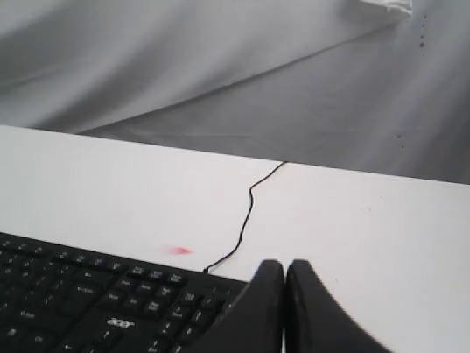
**Question:** Give me the fingertip distance to the keyboard located at [90, 320].
[A] 28.3cm
[B] 52.3cm
**Answer:** A

